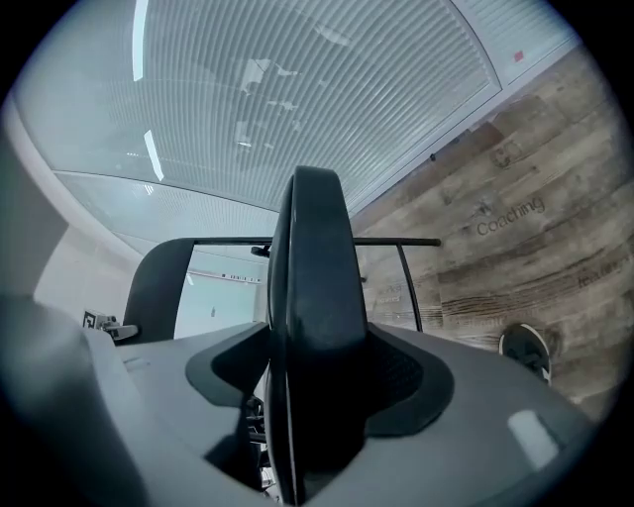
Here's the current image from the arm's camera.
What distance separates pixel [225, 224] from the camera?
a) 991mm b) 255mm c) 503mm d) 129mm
a) 991mm
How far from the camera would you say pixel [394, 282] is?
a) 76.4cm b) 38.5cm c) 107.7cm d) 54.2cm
d) 54.2cm
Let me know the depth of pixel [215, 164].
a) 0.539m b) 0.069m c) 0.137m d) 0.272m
a) 0.539m
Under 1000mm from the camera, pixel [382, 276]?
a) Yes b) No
a) Yes
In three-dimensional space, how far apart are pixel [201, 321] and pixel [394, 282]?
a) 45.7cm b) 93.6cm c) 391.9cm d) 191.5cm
c) 391.9cm
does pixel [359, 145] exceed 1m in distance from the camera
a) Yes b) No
b) No
